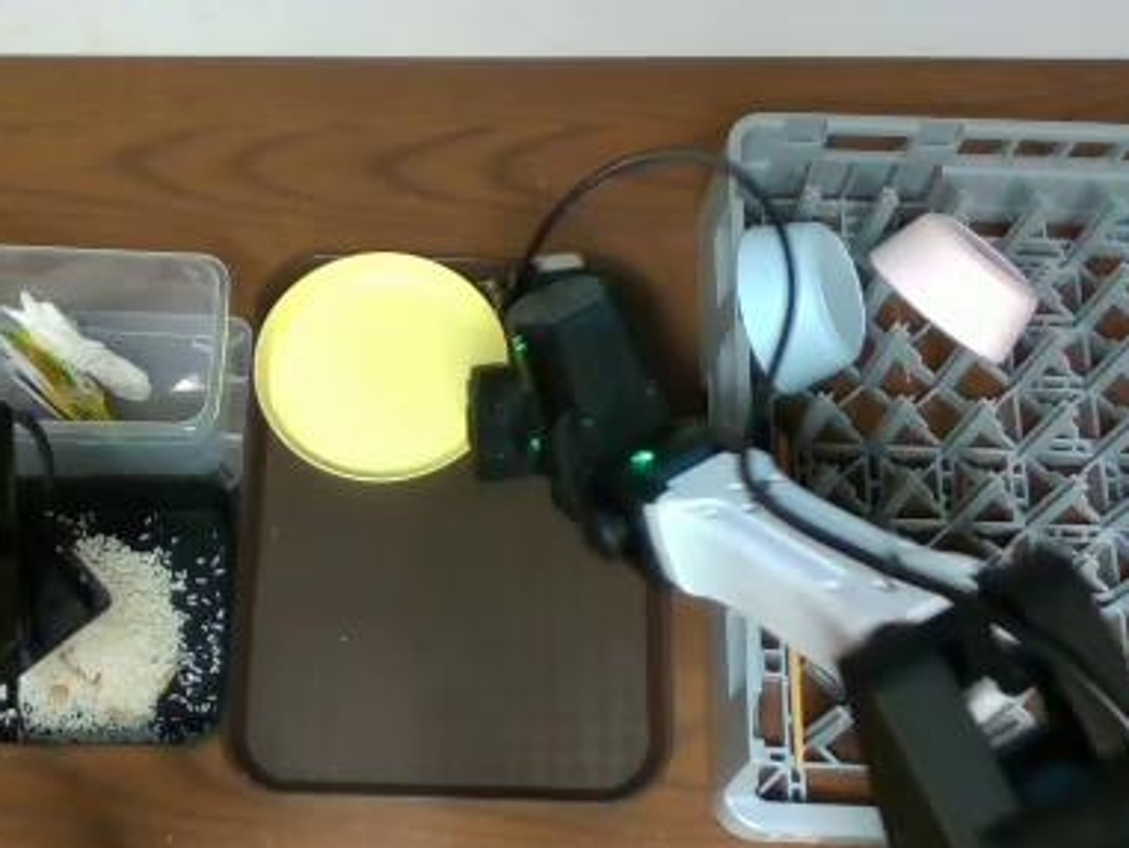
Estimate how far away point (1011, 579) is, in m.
0.492
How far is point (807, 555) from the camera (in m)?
0.561
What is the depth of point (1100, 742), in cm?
48.2
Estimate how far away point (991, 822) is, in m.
0.475
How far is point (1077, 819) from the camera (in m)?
0.480
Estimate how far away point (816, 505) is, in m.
0.592
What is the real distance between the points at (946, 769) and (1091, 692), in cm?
6.2
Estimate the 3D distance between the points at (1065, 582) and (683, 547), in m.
0.188
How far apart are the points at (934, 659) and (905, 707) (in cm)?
2.0
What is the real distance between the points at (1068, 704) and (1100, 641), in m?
0.042
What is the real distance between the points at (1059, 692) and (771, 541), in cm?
12.6
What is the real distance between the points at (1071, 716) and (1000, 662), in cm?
3.1
